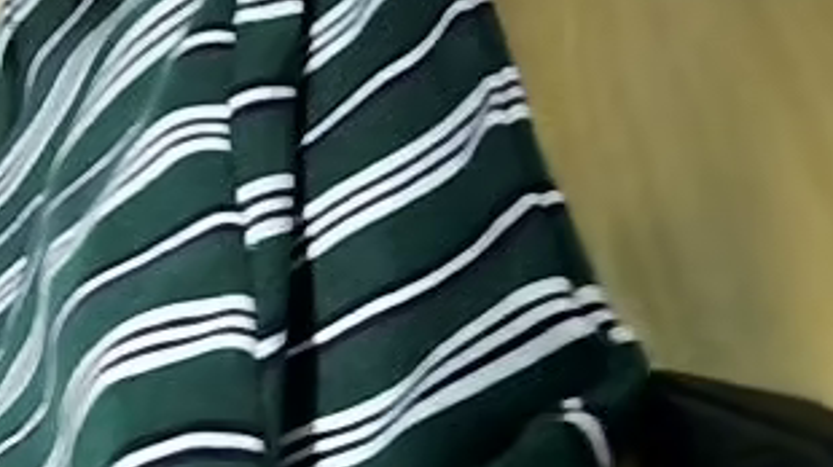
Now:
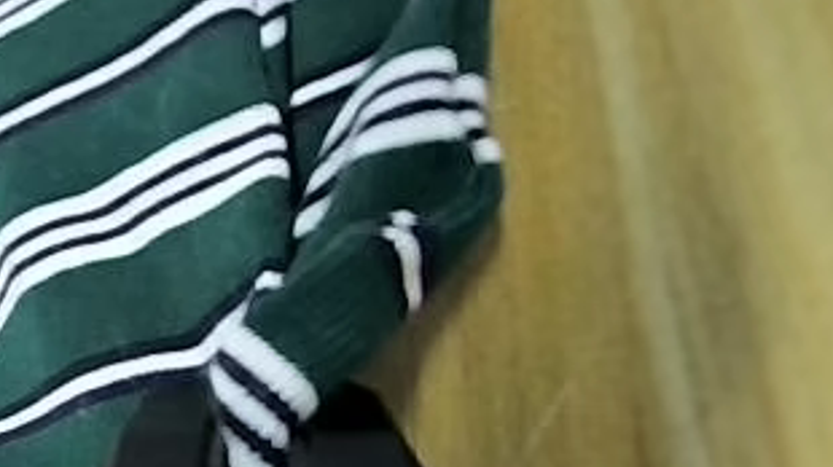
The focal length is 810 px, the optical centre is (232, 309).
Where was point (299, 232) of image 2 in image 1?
out of view
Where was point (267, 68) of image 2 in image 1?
moved
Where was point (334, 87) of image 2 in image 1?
moved
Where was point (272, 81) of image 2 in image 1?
moved
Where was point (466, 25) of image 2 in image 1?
moved
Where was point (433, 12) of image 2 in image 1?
moved
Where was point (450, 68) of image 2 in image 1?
moved
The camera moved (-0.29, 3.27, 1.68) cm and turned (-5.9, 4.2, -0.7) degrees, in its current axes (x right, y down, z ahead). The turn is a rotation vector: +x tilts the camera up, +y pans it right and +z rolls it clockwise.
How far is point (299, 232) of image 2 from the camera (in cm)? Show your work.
In image 1: out of view, so can't triangulate
Depth ≈ 9.3 cm
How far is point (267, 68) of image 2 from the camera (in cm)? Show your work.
In image 1: it moved, so can't triangulate
Depth ≈ 10.0 cm
